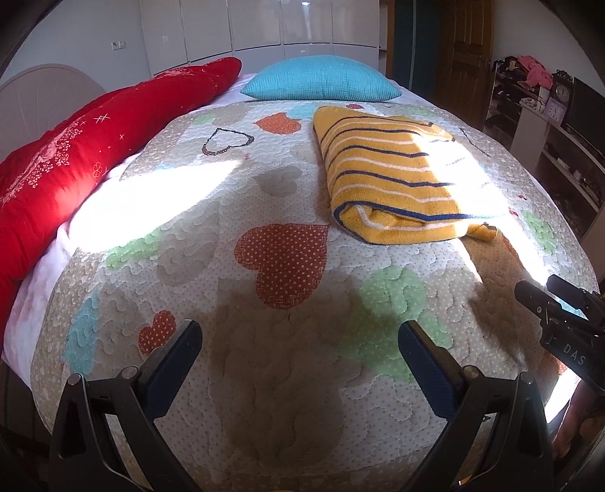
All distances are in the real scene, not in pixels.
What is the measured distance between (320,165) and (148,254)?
0.24 m

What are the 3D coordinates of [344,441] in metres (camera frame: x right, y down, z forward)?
(0.027, 0.116, 0.108)

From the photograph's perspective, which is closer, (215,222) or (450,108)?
(215,222)

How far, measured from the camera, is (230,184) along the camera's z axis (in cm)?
28.7

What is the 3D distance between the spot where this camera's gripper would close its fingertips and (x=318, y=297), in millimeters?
46

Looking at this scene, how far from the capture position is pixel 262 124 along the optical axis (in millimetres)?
435

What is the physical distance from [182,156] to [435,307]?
0.45m

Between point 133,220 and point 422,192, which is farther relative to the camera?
point 133,220

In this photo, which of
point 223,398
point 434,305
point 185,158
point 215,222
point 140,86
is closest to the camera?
point 223,398

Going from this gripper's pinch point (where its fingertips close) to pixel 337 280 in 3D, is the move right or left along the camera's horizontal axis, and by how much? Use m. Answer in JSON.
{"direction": "right", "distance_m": 0.030}

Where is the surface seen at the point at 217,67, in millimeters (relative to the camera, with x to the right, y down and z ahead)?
(-379, -847, 752)

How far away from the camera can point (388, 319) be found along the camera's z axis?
0.16 meters

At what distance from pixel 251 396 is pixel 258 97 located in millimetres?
650

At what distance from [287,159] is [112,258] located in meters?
0.28

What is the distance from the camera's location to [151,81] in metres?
0.46

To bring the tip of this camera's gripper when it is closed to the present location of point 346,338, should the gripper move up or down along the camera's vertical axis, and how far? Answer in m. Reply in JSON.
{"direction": "down", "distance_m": 0.024}

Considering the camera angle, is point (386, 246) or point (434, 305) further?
point (386, 246)

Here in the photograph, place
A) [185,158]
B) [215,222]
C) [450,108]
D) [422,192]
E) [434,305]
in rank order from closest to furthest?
[434,305] → [422,192] → [215,222] → [185,158] → [450,108]

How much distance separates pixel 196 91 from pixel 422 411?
0.93 meters

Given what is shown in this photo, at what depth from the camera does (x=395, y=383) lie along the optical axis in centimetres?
12.8

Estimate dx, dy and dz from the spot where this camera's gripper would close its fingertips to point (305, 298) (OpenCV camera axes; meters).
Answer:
(0.004, -0.001, 0.044)

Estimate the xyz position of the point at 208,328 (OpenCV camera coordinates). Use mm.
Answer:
(-70, 57, 161)

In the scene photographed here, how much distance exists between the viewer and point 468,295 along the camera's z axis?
0.539ft

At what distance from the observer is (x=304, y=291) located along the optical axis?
0.18 metres

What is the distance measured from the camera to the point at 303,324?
0.16 m

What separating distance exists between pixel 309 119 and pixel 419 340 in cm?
47.6

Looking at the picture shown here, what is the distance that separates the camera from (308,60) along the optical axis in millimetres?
492
